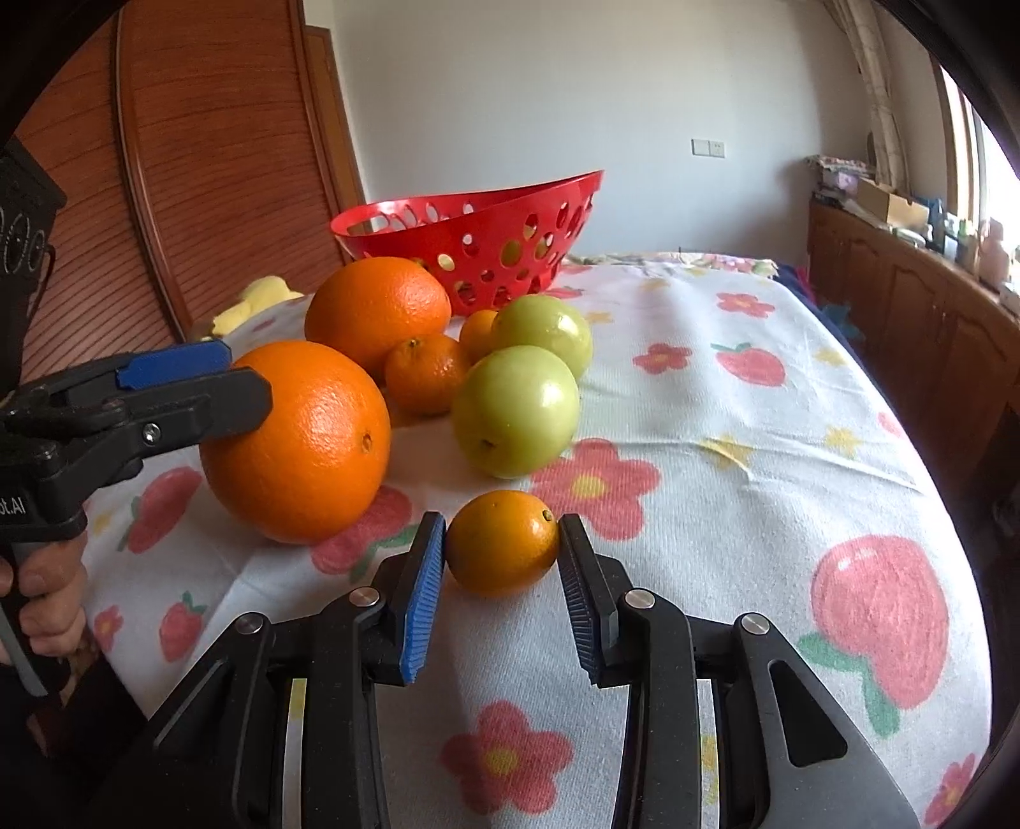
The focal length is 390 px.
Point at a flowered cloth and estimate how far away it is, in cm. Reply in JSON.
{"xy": [734, 396], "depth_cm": 18.0}
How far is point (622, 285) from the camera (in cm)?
32.4
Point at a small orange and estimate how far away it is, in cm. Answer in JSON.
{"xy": [504, 542], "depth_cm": 10.4}
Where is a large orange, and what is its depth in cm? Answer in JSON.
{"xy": [300, 447], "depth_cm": 11.2}
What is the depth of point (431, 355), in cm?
18.9
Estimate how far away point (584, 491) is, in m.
0.151
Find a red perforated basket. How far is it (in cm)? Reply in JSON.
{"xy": [542, 192], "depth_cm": 22.1}
